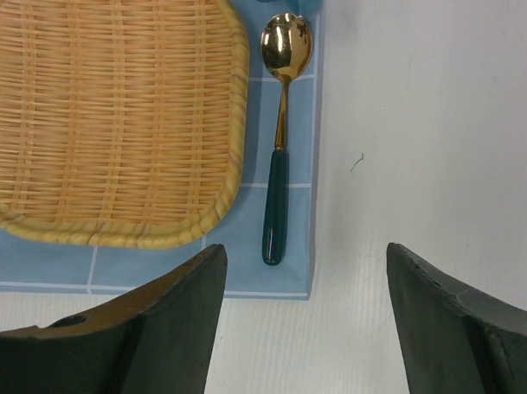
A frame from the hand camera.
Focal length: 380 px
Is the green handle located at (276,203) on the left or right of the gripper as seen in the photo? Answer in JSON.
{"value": "left"}
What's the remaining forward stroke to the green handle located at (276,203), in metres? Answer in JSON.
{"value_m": 0.095}
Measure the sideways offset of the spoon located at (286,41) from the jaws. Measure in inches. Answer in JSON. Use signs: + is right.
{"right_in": -0.6}
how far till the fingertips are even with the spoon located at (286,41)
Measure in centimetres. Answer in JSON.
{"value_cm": 17.9}
